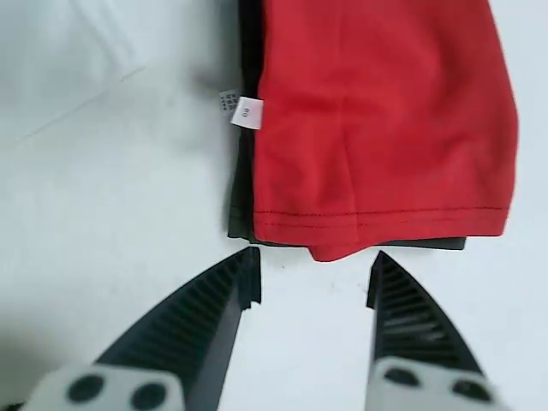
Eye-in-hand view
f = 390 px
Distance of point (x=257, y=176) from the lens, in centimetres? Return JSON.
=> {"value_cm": 20.9}
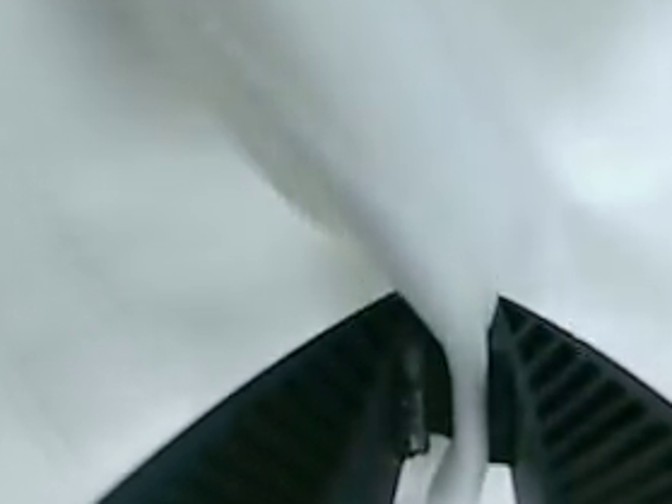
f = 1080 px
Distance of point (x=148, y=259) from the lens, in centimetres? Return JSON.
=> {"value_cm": 14.8}
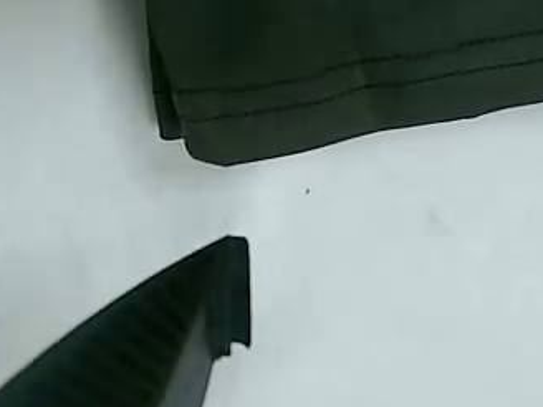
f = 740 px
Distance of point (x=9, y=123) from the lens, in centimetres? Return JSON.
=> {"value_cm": 19.0}
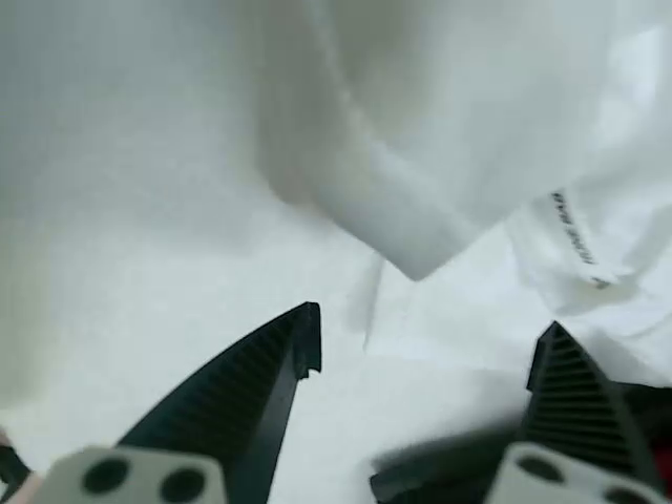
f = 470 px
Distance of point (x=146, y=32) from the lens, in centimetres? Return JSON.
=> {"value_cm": 11.6}
